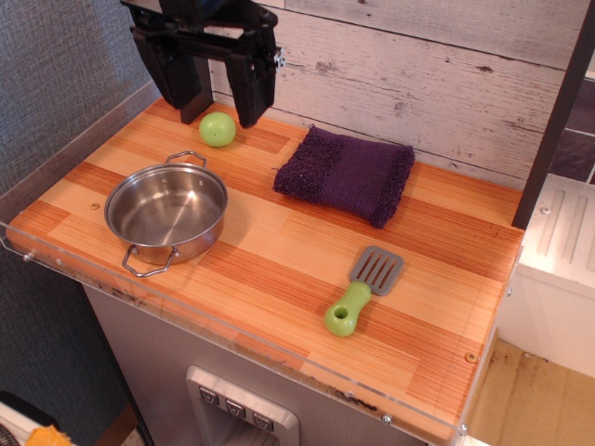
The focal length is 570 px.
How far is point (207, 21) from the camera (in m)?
0.29
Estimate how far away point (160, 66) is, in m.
0.33
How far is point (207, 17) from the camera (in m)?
0.29
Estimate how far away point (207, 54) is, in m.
0.31
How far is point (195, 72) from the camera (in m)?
0.36
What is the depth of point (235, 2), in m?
0.30
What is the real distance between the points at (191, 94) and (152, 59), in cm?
4.0
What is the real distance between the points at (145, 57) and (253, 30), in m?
0.08
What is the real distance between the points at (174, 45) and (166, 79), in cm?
2.3
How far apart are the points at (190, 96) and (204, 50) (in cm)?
5.2
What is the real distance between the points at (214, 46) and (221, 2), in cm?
2.3
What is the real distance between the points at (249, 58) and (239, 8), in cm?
2.6
